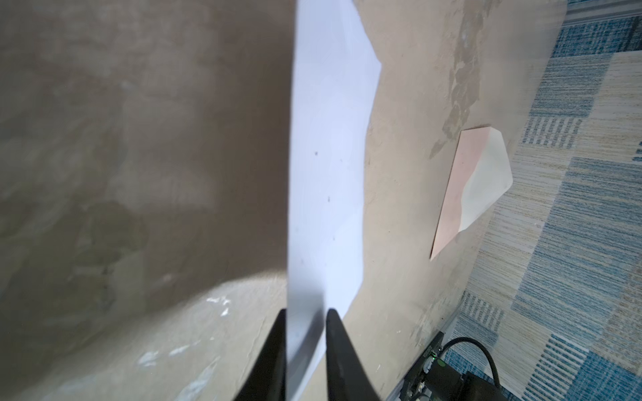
Query: Give me the range from the camera to the paper seen at <480, 180>. Answer in a sentence.
Result: Relative to the camera, the paper seen at <480, 180> sits at a depth of 341mm.
Query: The paper seen at <480, 180>: left or right of the hand? Answer in a sentence.
Result: Measured against the claw, the paper seen at <480, 180> lies right.
